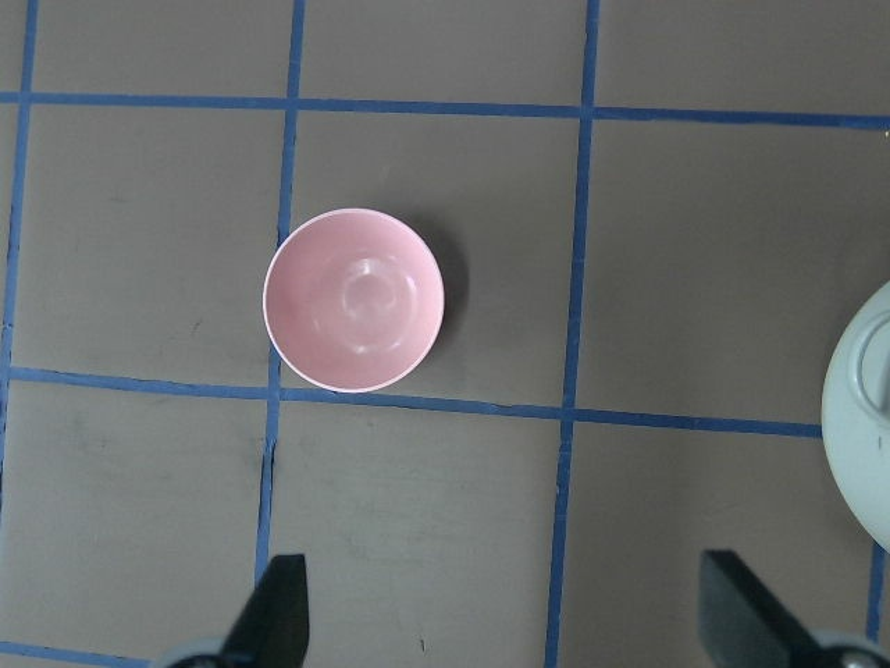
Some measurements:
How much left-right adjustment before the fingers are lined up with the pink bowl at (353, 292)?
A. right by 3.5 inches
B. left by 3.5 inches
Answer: B.
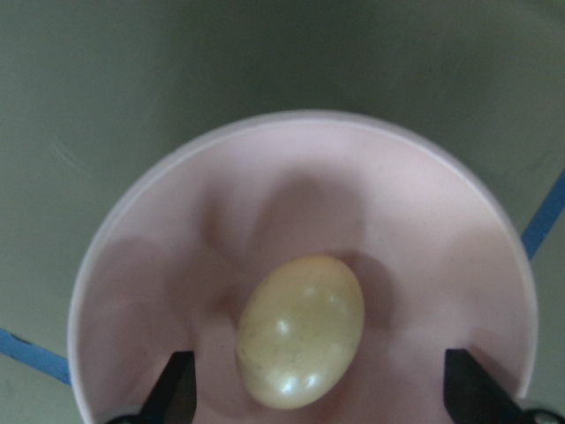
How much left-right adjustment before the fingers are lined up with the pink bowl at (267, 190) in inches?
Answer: left by 0.7 inches
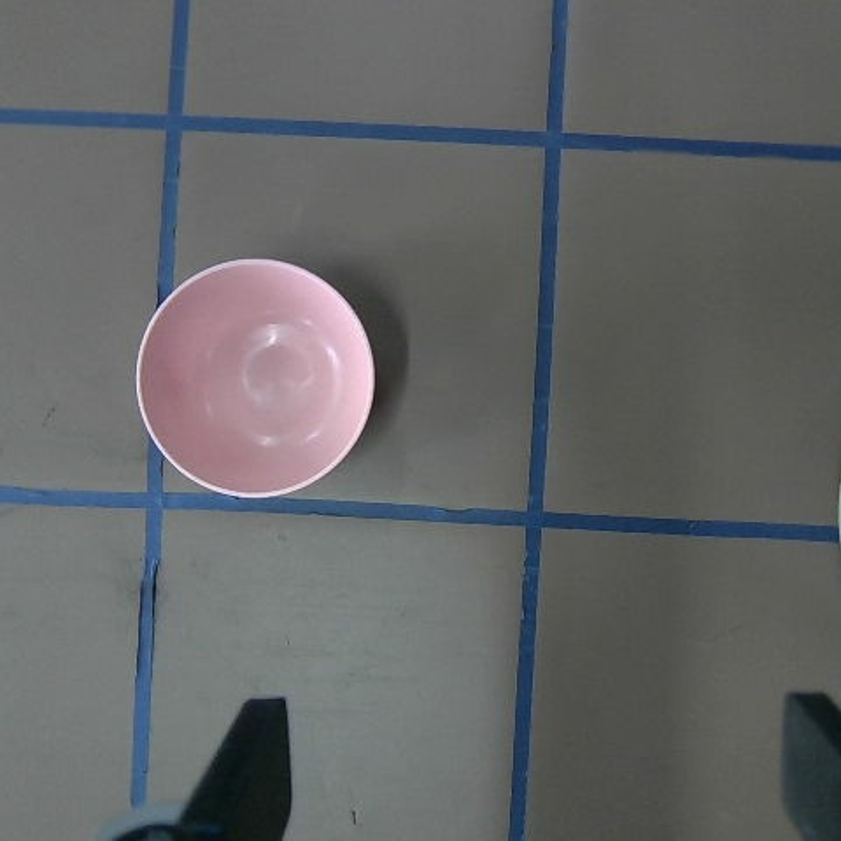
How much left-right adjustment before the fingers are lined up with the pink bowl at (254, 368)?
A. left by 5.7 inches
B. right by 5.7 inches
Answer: A.
